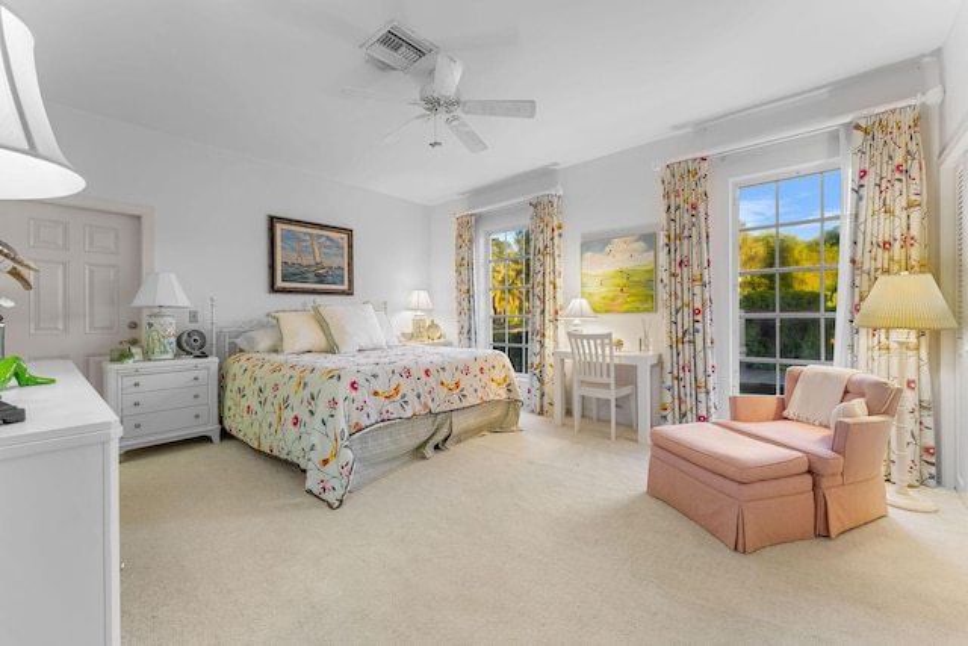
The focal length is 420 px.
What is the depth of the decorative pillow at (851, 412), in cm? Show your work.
Opposite edges: (829, 419), (867, 406)
Physical span ≈ 20.1 cm
Apparent span = √((867 - 829)² + (419 - 406)²) = 40 px
Distance = focal length · physical span / apparent span = 420 · 20.1 / 40 = 211.1 cm
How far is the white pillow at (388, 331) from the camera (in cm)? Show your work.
Opposite edges: (380, 310), (394, 346)
Physical span ≈ 40.9 cm
Apparent span = √((394 - 380)² + (346 - 310)²) = 39 px
Distance = focal length · physical span / apparent span = 420 · 40.9 / 39 = 440.5 cm
